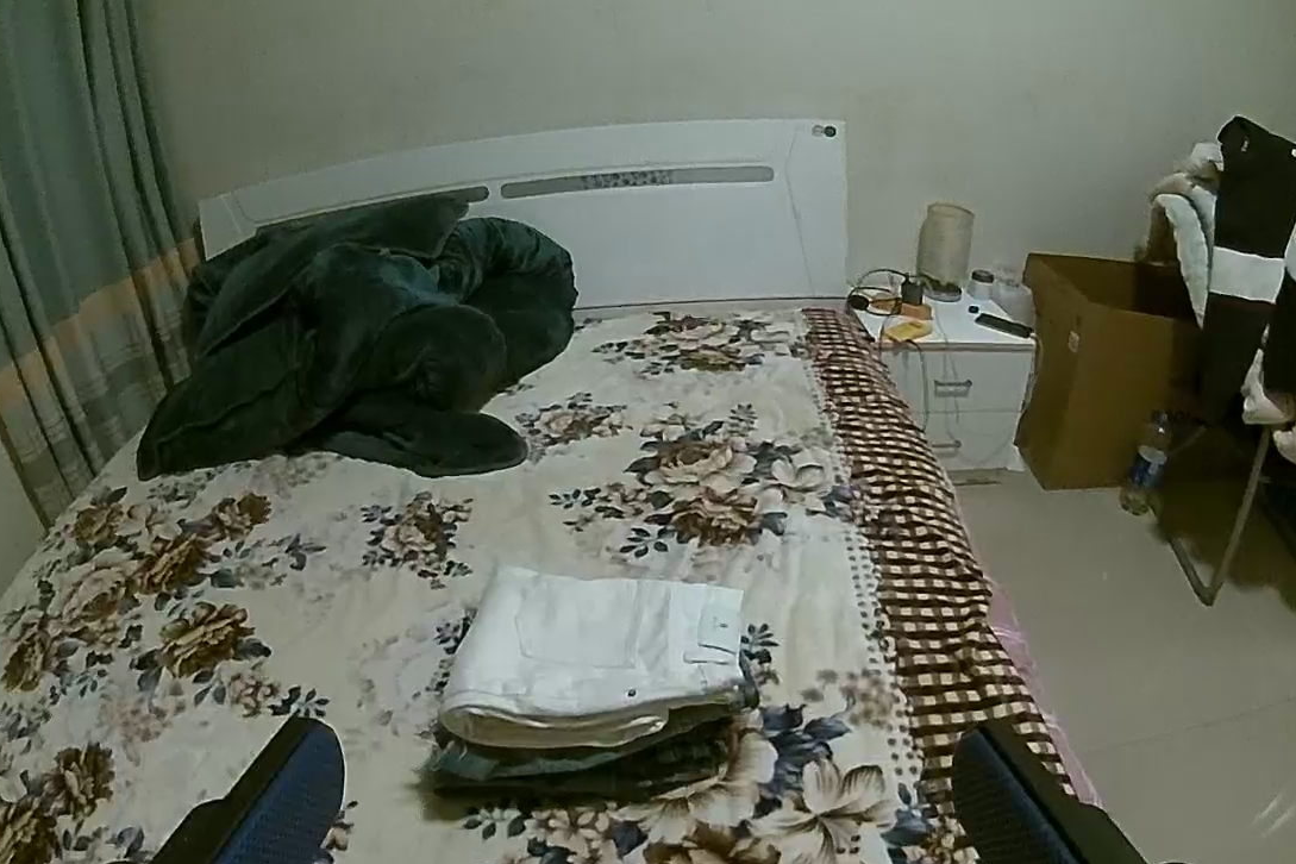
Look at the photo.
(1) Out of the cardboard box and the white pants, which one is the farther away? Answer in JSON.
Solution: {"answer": "cardboard box"}
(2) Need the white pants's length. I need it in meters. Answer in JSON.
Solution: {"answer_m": 0.29}
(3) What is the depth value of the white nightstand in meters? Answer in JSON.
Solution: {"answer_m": 1.70}
